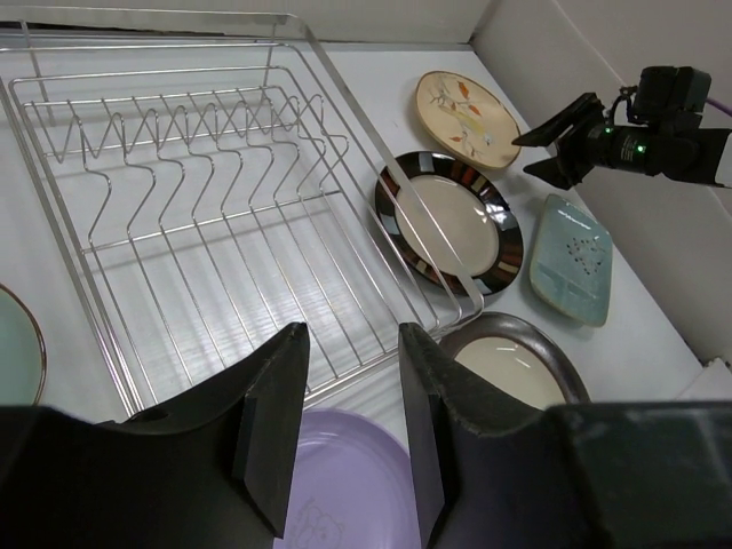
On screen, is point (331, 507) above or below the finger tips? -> below
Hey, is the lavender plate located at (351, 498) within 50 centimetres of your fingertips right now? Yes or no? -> yes
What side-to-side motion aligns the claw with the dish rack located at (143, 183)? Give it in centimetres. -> 22.4 to the left
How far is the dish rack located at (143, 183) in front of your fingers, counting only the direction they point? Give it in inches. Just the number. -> 11.1
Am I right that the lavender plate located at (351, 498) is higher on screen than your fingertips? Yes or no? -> no
